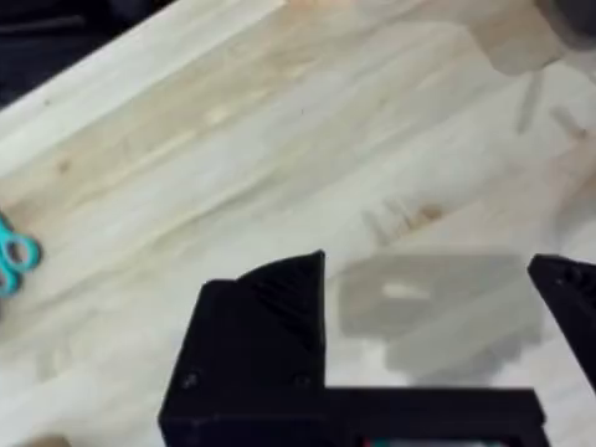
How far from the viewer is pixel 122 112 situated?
58.8 centimetres

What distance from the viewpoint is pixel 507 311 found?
1.432ft

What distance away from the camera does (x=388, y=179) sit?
0.488m

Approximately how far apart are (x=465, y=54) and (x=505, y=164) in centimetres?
13.2

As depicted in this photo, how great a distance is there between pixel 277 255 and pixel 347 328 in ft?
0.364

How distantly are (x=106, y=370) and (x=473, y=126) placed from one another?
498mm

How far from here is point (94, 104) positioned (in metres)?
0.601

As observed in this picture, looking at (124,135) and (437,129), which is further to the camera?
(124,135)

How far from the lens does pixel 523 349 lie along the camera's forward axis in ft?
1.404

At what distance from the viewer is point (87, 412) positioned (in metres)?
0.537

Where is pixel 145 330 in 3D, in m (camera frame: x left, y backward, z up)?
(0.175, -0.534, -0.124)

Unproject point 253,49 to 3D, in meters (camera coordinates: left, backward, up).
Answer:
(0.052, -0.554, 0.211)

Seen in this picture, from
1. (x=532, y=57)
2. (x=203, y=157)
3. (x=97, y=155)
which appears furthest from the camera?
(x=97, y=155)

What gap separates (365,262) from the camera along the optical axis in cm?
48.0

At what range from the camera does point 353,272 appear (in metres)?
0.482

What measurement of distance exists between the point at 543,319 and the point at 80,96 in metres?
0.610

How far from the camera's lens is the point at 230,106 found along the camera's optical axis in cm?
55.0

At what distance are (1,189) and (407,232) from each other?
0.525m

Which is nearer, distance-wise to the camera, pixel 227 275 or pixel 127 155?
pixel 227 275

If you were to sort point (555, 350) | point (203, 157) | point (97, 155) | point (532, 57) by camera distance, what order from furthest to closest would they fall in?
point (97, 155)
point (203, 157)
point (532, 57)
point (555, 350)

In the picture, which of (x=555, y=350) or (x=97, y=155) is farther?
(x=97, y=155)

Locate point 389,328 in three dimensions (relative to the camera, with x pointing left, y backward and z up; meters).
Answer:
(-0.095, -0.464, -0.109)

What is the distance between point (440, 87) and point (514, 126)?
89 millimetres
